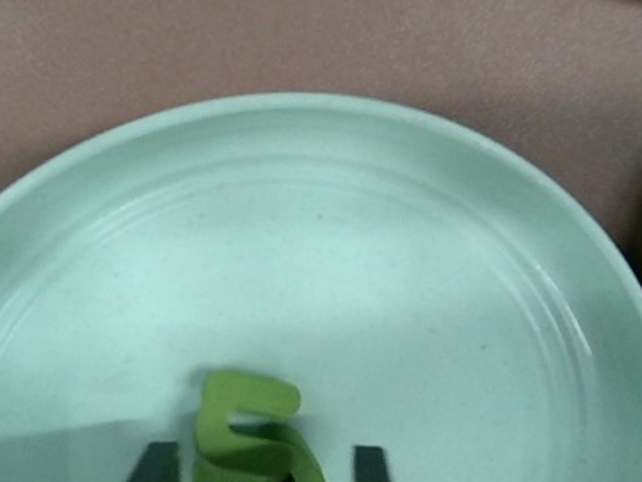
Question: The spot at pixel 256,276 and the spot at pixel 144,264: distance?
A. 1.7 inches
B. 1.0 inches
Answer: B.

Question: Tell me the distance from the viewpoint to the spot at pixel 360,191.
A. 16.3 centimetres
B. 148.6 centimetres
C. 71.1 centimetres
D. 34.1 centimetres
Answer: A.

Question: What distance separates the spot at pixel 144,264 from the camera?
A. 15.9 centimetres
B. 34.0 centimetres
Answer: A.

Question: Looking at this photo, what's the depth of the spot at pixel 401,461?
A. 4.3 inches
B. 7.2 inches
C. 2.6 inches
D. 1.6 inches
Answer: B.

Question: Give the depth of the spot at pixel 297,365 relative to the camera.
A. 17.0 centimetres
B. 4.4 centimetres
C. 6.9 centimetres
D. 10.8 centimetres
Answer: A.

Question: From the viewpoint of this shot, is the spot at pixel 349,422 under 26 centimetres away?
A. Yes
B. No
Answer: A.

